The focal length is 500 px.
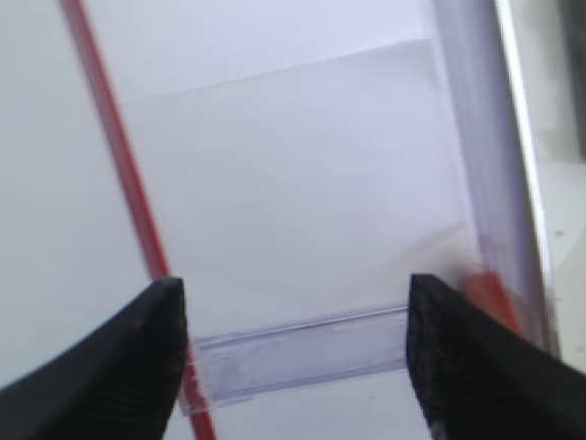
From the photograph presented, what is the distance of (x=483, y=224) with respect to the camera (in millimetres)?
250

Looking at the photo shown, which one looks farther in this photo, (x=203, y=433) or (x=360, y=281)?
(x=203, y=433)

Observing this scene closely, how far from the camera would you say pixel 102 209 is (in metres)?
0.249

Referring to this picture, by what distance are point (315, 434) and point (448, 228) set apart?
0.134 m

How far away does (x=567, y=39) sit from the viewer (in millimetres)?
224

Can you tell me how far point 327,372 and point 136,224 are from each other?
0.126 metres

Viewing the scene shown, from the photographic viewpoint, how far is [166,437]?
0.926ft

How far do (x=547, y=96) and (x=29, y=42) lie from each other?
0.789 feet

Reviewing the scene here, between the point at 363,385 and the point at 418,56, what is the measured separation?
0.170 m

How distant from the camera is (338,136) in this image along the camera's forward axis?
0.784ft

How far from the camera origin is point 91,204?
248 mm

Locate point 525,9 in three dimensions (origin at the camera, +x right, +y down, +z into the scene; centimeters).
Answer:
(10.5, -9.5, 22.4)

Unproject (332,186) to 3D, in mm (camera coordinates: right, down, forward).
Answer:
(19, -17, 245)

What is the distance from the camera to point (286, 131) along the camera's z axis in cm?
23.8

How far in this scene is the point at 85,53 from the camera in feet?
0.755

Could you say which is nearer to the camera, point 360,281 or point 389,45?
point 389,45

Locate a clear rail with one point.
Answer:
(293,348)

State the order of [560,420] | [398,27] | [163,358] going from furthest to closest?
[398,27]
[163,358]
[560,420]
